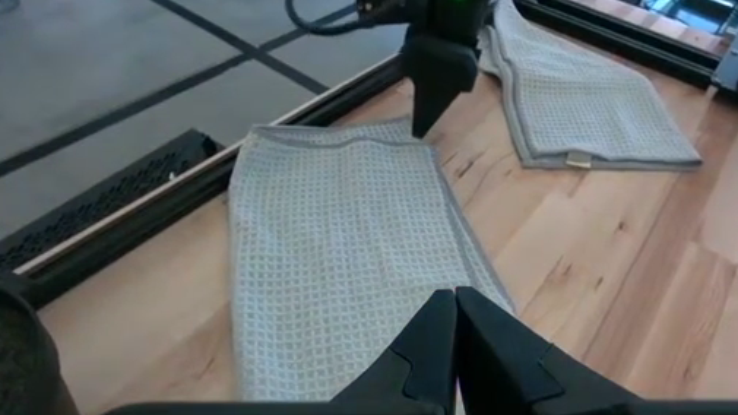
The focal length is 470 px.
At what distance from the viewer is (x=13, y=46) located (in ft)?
7.268

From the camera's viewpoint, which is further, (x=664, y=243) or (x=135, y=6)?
(x=135, y=6)

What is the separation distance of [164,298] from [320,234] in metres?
0.128

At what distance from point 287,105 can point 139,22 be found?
1009mm

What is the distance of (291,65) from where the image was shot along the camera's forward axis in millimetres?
2210

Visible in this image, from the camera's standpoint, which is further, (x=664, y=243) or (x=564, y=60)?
(x=564, y=60)

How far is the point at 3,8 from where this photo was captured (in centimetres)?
244.7

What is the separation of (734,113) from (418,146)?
0.424 m

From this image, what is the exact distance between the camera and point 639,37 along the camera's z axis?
26.49 inches

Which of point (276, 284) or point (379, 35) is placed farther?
point (379, 35)

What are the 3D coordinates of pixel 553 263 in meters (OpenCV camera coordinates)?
(0.158, 0.048, 0.393)

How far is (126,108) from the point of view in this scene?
6.358 ft

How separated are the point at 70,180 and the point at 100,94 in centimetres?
50.5

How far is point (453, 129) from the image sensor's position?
0.517 m

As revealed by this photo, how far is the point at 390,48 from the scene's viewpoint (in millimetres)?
2353

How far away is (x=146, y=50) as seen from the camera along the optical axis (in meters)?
2.239

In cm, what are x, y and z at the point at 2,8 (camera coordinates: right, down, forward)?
(-174.9, -95.3, 244.6)

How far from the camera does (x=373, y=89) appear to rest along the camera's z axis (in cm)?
54.9

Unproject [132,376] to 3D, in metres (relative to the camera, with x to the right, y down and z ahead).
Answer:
(-0.155, 0.112, 0.319)

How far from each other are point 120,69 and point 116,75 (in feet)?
0.143

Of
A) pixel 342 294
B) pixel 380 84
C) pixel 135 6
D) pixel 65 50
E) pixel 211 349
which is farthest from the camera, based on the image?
pixel 135 6

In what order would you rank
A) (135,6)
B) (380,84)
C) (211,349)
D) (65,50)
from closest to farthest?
(211,349) → (380,84) → (65,50) → (135,6)

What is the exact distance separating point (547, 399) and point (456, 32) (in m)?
0.396
